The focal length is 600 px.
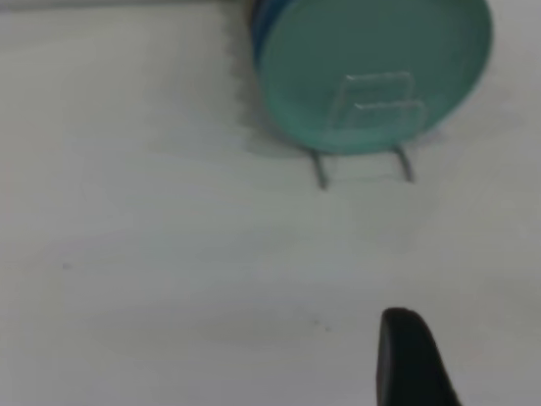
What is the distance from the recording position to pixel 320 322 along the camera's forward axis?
0.47 meters

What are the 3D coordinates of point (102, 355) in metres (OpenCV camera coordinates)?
(-0.126, 0.115, 0.451)

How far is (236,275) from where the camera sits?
49.5cm

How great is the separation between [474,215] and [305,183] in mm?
152

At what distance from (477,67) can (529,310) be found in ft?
0.67

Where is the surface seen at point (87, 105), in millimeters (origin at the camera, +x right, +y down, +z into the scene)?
(-189, -101, 626)

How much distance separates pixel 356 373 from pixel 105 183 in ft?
0.94

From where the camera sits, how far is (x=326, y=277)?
0.49m

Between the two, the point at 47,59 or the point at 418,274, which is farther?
the point at 47,59

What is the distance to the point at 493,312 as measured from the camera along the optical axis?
46.8 centimetres

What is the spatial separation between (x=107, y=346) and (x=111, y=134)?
0.757ft

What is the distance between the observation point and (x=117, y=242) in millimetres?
518

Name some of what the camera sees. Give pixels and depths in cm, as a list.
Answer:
- plate rack (370,109): 53.0 cm

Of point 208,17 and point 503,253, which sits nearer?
point 503,253

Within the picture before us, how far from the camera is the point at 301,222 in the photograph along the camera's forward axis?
0.53 meters

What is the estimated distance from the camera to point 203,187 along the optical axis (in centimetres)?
55.6

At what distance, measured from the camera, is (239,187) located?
55.6 cm

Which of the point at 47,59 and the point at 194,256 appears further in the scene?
the point at 47,59
